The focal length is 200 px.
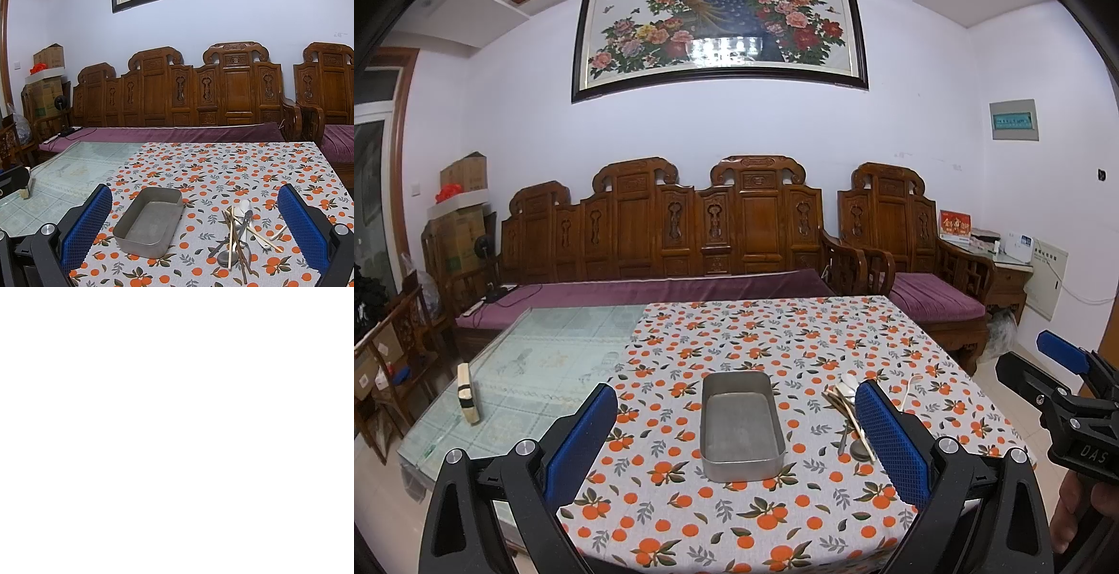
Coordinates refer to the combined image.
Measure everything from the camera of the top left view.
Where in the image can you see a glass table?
(75, 171)

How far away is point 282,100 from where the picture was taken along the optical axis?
47.81 inches

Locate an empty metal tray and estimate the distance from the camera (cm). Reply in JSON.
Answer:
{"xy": [149, 221], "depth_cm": 51.4}

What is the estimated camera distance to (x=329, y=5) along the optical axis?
0.990 metres

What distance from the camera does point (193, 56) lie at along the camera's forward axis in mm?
1559

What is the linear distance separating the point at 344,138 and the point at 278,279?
1078 mm

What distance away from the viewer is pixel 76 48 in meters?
1.929

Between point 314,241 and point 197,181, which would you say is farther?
point 197,181

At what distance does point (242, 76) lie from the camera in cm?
143.5

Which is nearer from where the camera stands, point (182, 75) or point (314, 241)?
point (314, 241)

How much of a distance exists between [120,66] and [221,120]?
43.34 inches

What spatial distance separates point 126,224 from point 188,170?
338mm

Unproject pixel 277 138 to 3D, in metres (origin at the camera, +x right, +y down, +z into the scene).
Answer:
(0.616, -0.024, 1.140)

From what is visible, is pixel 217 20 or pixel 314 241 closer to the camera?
pixel 314 241

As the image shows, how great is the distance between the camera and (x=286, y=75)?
1350 millimetres

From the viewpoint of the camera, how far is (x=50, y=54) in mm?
1848

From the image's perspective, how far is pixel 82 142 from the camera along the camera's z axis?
1.205m

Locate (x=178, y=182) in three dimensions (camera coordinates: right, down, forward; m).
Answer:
(0.003, 0.131, 0.684)

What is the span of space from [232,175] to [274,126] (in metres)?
0.838
